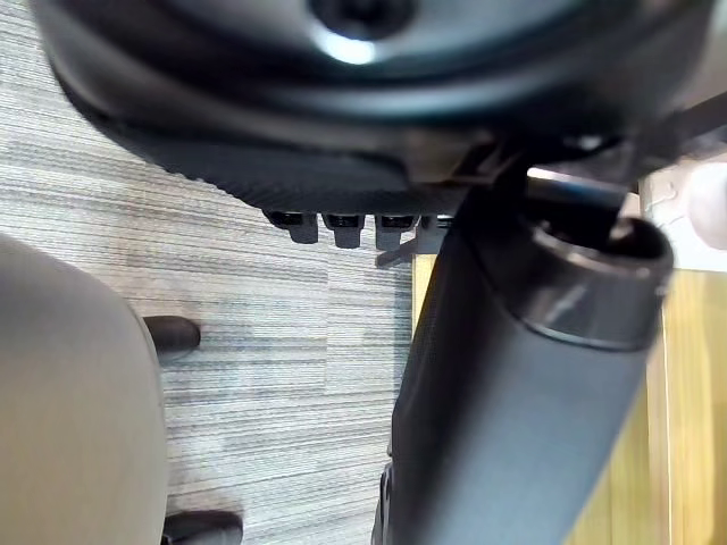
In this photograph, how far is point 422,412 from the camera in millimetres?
52

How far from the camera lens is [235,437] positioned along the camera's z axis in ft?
1.678

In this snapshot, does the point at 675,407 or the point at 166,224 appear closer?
the point at 675,407

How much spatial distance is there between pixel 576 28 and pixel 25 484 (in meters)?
0.188

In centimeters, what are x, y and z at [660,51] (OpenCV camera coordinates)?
(3.0, -2.5, 3.5)

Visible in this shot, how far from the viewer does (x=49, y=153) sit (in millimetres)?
427

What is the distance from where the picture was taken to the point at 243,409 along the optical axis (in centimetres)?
51.9

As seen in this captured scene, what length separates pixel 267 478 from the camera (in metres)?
0.529

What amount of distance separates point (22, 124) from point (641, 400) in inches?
29.27

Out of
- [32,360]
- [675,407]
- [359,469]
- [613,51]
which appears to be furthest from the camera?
[359,469]

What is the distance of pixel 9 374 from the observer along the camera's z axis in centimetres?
12.1

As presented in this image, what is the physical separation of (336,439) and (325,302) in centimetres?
23.8

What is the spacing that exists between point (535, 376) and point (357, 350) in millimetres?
579

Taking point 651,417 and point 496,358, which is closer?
point 496,358

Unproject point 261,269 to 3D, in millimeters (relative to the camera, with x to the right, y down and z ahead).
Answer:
(-186, -34, 542)

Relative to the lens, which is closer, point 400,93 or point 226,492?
point 400,93

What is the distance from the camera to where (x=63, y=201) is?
433 millimetres

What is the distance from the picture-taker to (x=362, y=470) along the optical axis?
600mm

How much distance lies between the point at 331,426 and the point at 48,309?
489mm

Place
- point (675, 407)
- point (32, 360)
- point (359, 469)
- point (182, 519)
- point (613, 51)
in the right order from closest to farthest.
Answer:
point (613, 51) → point (32, 360) → point (675, 407) → point (182, 519) → point (359, 469)

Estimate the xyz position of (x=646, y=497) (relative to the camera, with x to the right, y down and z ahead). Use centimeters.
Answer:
(21.2, 16.3, 26.2)

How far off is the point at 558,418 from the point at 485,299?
0.017m

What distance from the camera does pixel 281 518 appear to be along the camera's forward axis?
0.534 m
